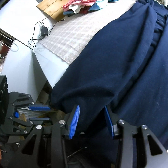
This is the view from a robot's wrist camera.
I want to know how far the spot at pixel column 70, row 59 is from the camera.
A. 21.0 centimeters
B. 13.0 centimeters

A

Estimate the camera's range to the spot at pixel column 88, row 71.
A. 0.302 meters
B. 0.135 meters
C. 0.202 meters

B

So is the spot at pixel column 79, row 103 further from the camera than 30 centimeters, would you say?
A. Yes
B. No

B

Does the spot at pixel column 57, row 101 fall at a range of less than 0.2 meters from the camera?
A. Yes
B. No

A

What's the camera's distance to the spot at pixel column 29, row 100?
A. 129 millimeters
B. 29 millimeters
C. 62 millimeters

A

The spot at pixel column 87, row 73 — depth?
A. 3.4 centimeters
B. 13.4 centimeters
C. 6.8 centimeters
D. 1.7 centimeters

B

